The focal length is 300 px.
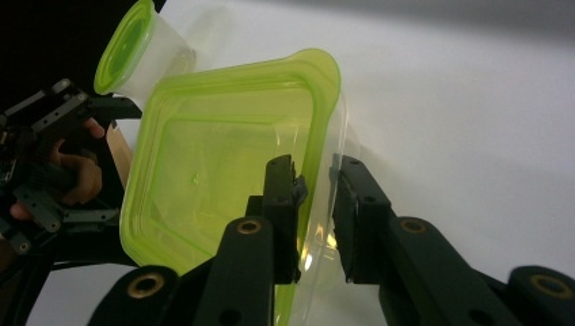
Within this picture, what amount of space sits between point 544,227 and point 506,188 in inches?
0.67

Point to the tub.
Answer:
(224, 184)

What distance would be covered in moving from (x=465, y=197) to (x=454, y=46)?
7.3cm

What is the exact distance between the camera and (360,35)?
7.05 inches

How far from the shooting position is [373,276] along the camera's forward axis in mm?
77

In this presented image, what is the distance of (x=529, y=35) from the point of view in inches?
4.77

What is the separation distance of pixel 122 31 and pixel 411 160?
1.055 ft

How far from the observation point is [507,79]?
0.398ft

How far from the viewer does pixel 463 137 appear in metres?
0.126

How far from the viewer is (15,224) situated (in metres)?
0.212

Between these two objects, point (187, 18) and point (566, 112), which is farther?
point (187, 18)

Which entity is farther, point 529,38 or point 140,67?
point 140,67

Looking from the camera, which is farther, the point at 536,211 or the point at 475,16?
the point at 475,16

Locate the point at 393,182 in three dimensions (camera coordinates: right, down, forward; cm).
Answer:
(5.0, 0.9, 13.9)

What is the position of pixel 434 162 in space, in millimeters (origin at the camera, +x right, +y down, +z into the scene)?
(65, 0, 130)

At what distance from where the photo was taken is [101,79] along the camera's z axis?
295mm

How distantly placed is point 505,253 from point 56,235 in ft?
0.882

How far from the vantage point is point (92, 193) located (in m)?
0.272
